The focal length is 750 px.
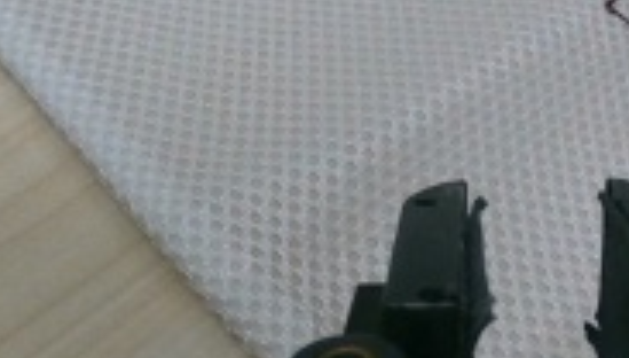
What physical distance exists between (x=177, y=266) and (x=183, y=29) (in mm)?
66

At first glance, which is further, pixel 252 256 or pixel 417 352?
pixel 252 256

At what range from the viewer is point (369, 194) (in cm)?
17.2

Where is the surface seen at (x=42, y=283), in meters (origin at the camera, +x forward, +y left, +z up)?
(0.169, 0.055, -0.022)

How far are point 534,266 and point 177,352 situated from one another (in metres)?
0.076

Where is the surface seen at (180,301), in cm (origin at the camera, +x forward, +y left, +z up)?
(16.4, 2.7, -2.5)

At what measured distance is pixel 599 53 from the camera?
7.37 inches

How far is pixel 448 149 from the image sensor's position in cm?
17.6

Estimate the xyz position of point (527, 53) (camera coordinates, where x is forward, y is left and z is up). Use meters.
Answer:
(0.189, -0.055, 0.033)

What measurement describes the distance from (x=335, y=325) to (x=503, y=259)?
39 millimetres

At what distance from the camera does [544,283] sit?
0.512 feet

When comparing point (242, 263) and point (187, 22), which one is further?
point (187, 22)

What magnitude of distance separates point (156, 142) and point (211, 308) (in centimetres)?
4.4

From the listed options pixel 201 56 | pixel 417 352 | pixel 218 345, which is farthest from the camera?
pixel 201 56

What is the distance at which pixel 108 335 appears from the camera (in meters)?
0.162

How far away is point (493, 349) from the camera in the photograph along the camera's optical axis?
0.491 feet

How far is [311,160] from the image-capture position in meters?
0.178

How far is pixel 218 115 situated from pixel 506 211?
0.237ft

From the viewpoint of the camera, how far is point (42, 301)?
0.167 meters

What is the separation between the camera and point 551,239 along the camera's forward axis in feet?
0.530

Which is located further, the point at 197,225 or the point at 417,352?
the point at 197,225

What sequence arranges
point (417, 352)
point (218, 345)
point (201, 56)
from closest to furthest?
1. point (417, 352)
2. point (218, 345)
3. point (201, 56)

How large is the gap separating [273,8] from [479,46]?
5.5cm
